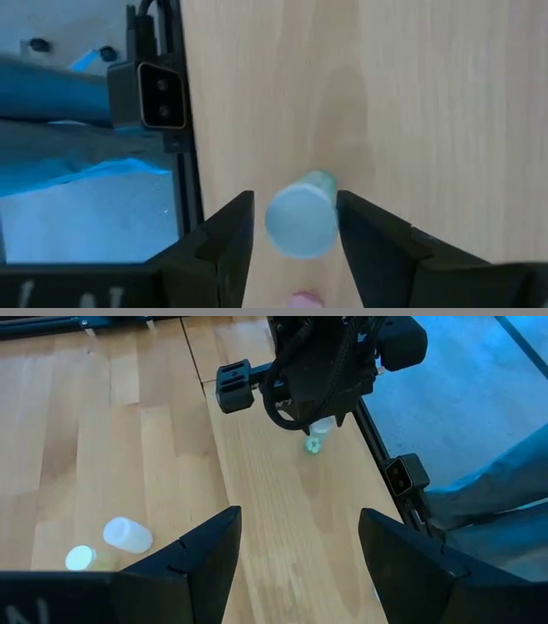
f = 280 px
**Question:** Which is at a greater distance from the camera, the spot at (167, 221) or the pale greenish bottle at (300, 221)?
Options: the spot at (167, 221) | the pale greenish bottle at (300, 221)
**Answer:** the spot at (167, 221)

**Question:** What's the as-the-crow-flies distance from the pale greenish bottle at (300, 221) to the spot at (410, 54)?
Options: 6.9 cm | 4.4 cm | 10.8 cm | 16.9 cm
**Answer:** 10.8 cm

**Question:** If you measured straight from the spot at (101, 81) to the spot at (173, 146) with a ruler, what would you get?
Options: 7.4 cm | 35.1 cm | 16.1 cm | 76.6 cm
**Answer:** 76.6 cm

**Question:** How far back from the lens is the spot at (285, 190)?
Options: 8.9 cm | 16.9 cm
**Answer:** 8.9 cm

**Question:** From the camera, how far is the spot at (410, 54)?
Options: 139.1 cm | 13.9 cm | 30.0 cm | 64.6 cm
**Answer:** 13.9 cm

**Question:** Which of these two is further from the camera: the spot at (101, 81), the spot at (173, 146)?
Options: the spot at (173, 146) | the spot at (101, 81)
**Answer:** the spot at (101, 81)

